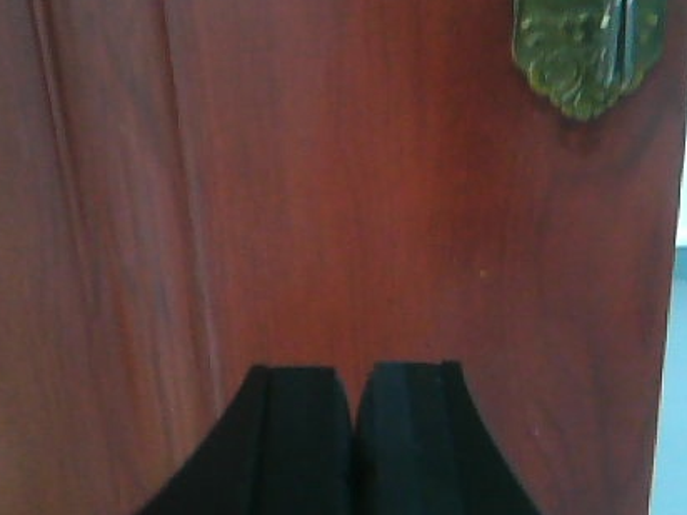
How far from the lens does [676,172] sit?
1.263ft

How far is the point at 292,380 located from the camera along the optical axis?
10.4 centimetres

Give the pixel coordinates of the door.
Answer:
[259,117]

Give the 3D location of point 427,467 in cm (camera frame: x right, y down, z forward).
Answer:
(0.9, 2.2, 8.8)

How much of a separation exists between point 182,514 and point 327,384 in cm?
2.8

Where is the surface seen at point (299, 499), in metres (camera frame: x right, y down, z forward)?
(-0.004, 0.024, 0.083)

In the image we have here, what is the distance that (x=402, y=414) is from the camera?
98 mm

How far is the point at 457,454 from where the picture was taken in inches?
3.58

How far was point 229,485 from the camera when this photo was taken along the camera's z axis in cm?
8.4

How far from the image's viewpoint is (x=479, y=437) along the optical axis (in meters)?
0.095

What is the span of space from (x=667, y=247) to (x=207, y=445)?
0.379 meters

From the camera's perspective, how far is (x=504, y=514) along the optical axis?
0.267ft

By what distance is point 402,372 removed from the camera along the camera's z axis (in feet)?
0.347
